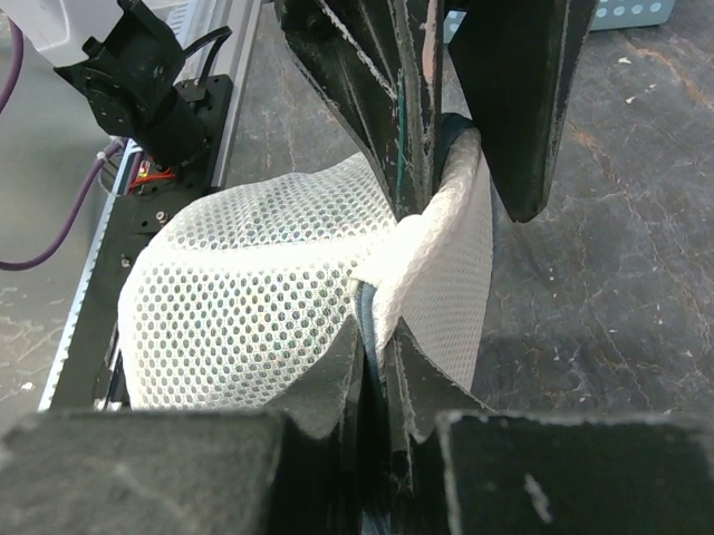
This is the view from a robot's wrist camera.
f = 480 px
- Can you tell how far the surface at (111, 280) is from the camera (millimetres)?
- approx. 456 mm
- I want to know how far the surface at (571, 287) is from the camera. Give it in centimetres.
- approx. 34.7 cm
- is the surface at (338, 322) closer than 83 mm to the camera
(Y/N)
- N
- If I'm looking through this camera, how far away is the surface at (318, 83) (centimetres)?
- approx. 14.9 cm
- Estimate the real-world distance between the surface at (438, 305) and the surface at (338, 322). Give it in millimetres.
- approx. 32 mm
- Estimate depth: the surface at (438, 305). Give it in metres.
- approx. 0.153 m
